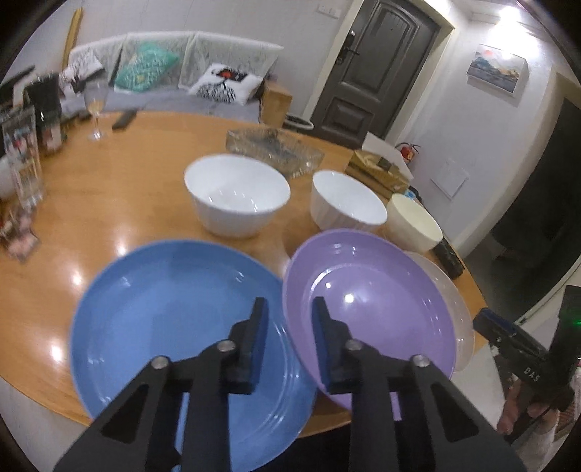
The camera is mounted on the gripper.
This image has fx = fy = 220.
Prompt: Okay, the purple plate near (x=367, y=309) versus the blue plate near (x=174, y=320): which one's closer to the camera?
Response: The blue plate.

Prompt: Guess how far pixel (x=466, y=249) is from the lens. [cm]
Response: About 139 cm.

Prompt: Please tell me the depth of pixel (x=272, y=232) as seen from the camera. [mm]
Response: About 282 mm.

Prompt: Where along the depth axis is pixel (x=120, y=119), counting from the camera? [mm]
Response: About 366 mm.

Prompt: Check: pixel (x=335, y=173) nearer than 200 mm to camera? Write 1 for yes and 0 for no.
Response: 0

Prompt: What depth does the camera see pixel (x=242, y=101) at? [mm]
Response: About 1128 mm.

